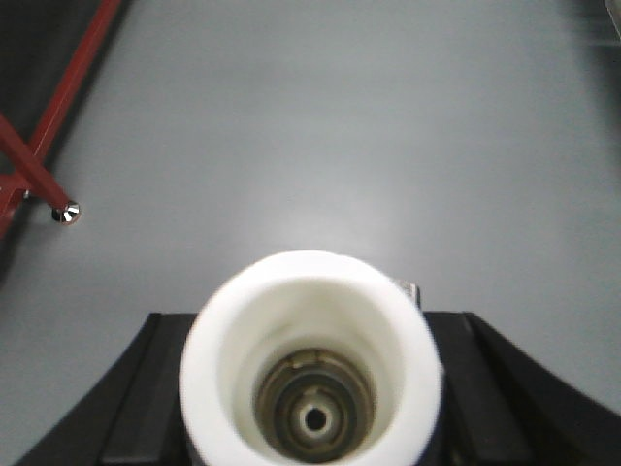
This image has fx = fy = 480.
Estimate the camera's range to the surface at (330, 369). Answer in a sentence. -> Its depth is about 0.12 meters.
So how far away from us is the surface at (566, 34) in this picture? Tell me briefly. -> Estimated at 1.70 meters.
how far away is the surface at (419, 215) from the camera in this shot
Tell me briefly. -> Estimated at 1.37 meters.
Kindly provide the distance between the surface at (330, 369) and the surface at (419, 215). Tell me briefly. -> 1.29 meters or so.
The surface at (460, 451) — depth? Tell me briefly. -> Depth: 0.09 meters.
Okay, how far behind the surface at (125, 282) does the surface at (529, 91) sit? Answer in a sentence. -> The surface at (529, 91) is 0.26 meters farther back.
